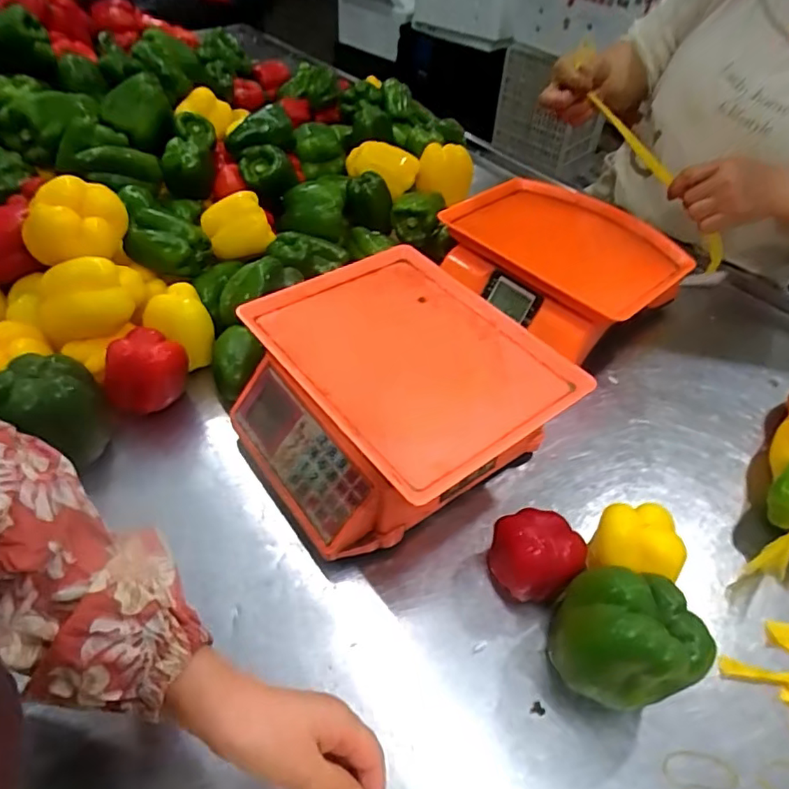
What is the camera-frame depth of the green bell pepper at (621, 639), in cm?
44.3
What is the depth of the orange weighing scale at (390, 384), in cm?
59.6
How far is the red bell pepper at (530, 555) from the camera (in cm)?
51.0
